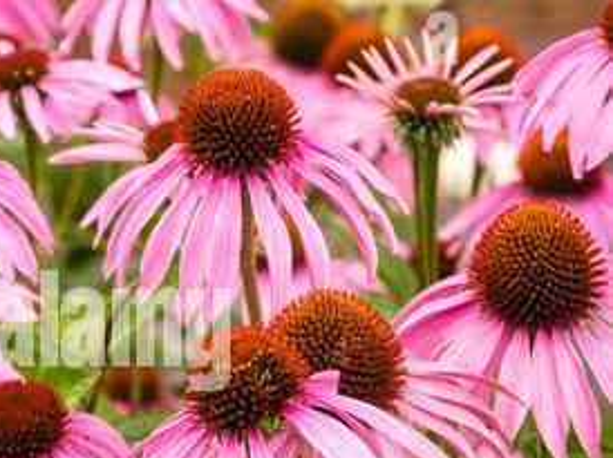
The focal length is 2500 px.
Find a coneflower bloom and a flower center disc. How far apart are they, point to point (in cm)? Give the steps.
Coneflower bloom: pixel (236, 186), depth ≈ 65.9 cm
Flower center disc: pixel (538, 266), depth ≈ 65.5 cm
Offset across the image ≈ 8.2 cm
Depth offset = 65.9 − 65.5 = 0.4 cm
Distance = √(offset across the image² + depth offset²) = √(8.2² + 0.4²) = 8.2 cm
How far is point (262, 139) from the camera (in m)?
0.660
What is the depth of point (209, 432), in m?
0.613
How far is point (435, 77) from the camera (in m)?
0.771
